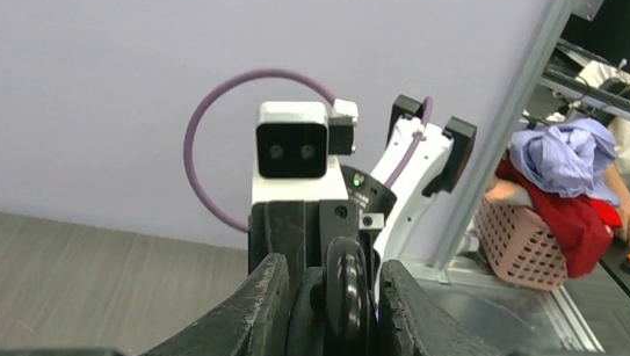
- If you measured straight from the spot at <500, 266> to the spot at <78, 53> with a ruler, what would you get in inches?
= 33.5
- Checking: how far is the spot at <118, 158> from my camera right now in inches?
= 34.1
- Find which of the spot at <140, 1> and the spot at <500, 266> lies farther from the camera.
= spot at <500, 266>
- From where this photo was taken, how far away is the spot at <580, 183> in inches?
= 34.9
- How far off is the spot at <493, 197> from the spot at <118, 158> in inches?
= 26.9
- Which is closer: the spot at <493, 197>, the spot at <420, 89>?
= spot at <420, 89>
- Say whether the spot at <78, 53> is located less than 70 inches from the camera that shot this. Return a boolean.
= True
